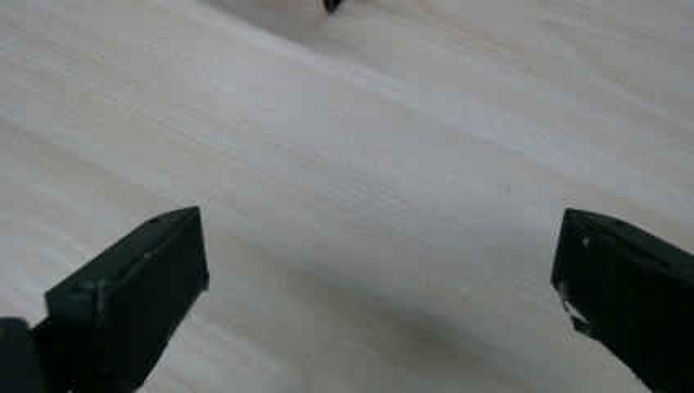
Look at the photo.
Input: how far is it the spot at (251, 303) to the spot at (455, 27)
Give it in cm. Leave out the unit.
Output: 15.1
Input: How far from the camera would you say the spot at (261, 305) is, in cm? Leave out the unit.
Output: 13.2
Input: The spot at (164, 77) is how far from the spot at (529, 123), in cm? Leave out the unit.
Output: 16.3
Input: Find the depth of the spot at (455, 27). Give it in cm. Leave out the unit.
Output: 16.6
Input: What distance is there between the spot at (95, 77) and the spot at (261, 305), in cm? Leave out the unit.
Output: 13.0
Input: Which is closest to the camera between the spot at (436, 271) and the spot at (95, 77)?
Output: spot at (436, 271)
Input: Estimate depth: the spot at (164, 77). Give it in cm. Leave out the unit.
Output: 16.1
